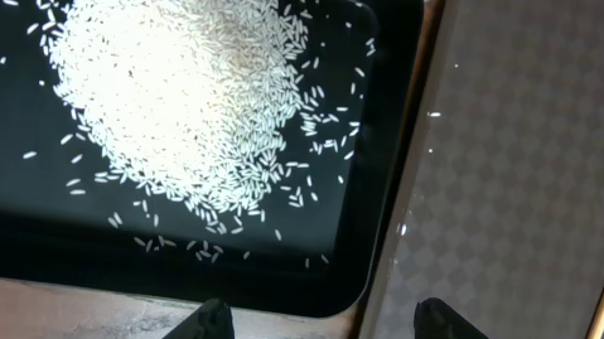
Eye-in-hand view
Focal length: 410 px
Looking at the image, is the black tray near (5, 227) situated on the gripper's left or right?
1: left
2: right
1: left
Would a 8.5 centimeters advance of the TCP along its approach vector fall short of the black tray near (5, 227)?
1: Yes
2: No
1: Yes
